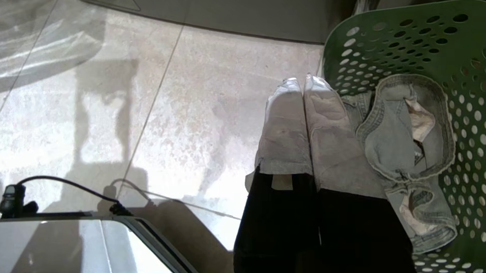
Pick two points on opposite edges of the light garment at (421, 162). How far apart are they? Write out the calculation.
True span ≈ 31.2 cm
Edge pixels: (384, 79), (455, 236)
Span in pixels = sqrt((455 - 384)^2 + (236 - 79)^2) = 172 px
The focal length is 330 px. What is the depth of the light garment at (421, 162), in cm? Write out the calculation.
Distance = focal length * true span / span in pixels = 330 * 31.2 / 172 = 59.9 cm
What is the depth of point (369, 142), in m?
0.611
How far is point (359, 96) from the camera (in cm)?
66.8
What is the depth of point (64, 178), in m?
0.684
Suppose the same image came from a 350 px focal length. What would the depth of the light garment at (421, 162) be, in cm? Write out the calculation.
Distance = focal length * true span / span in pixels = 350 * 31.2 / 172 = 63.5 cm
